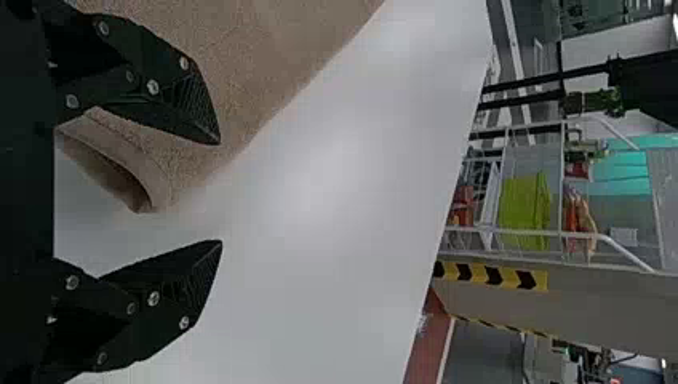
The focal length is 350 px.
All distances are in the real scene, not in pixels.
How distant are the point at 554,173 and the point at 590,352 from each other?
29.207ft

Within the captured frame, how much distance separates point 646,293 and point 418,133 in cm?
191.6

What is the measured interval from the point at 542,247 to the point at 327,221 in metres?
1.564

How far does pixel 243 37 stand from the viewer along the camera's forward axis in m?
0.314

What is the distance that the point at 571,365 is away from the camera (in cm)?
675.7

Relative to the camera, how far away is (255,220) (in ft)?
1.065

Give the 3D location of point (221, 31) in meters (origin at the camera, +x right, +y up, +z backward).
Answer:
(-0.105, 0.137, -0.297)

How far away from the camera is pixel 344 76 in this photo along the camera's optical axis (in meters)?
0.441

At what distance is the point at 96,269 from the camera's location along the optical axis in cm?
22.3

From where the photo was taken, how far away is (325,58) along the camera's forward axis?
0.401 meters

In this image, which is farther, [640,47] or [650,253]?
[640,47]

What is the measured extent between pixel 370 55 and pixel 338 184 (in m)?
0.202

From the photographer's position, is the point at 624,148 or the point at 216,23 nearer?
the point at 216,23

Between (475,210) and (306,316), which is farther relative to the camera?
(475,210)

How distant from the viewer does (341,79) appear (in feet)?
1.427

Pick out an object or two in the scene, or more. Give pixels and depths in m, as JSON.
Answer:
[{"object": "towel", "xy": [240, 55], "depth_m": 0.310}]

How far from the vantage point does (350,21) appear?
444mm

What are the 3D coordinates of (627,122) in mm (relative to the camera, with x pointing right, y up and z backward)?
(5658, 1361, -6865)
